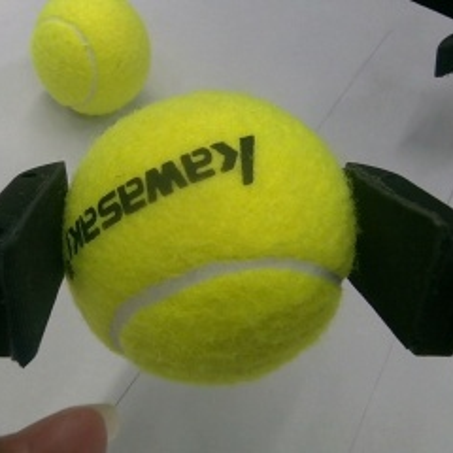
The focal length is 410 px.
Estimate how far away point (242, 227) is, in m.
0.08
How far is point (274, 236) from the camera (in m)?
0.08
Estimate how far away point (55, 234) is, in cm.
9.9
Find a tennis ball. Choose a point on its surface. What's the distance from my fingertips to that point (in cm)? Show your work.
Where the fingertips would meet: pixel (195, 208), depth ≈ 10.8 cm
Tennis ball: pixel (208, 214), depth ≈ 7.9 cm
Forward = object depth - fingertip depth = 7.9 - 10.8 = -2.9 cm
Right of the fingertips ≈ 0.1 cm
Down from the fingertips ≈ 0.2 cm
Total distance = √(forward² + right² + down²) = √((-2.9)² + 0.1² + 0.2²) = 2.9 cm
